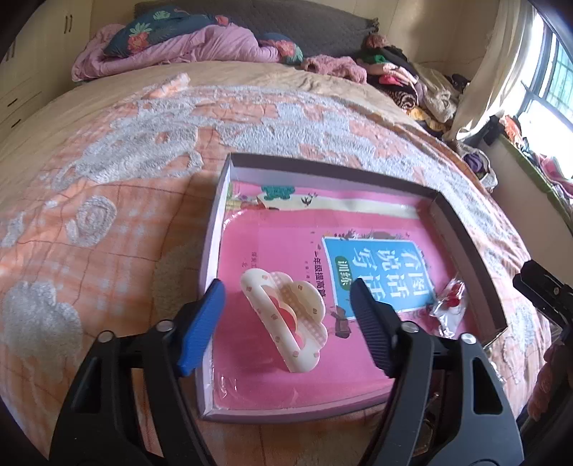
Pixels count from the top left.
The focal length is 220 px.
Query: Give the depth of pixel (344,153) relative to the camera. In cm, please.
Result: 34.8 cm
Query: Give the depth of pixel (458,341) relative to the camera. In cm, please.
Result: 5.8 cm
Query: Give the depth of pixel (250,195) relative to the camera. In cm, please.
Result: 23.0 cm
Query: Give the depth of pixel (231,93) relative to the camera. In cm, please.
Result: 47.8 cm
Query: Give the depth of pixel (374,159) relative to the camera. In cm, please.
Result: 36.6 cm
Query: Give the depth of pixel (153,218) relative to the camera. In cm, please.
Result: 18.3 cm
